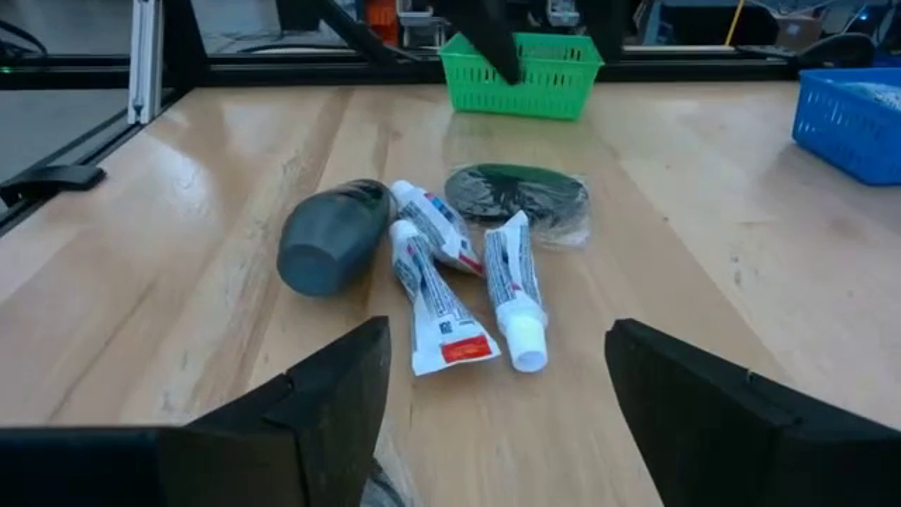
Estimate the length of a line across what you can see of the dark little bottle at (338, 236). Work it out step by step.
Actual span ≈ 4.3 cm
Edge pixels: (291, 216), (373, 252)
Span in pixels = √((373 − 291)² + (252 − 216)²) = 90 px
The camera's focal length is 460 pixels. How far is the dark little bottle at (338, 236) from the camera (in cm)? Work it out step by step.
Distance = focal length × actual span / span in pixels = 460 × 4.3 / 90 = 22.0 cm
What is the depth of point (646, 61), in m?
0.540
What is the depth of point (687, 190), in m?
0.327
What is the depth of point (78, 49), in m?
0.537
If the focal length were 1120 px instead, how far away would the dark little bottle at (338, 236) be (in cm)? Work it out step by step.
Distance = focal length × actual span / span in pixels = 1120 × 4.3 / 90 = 53.5 cm
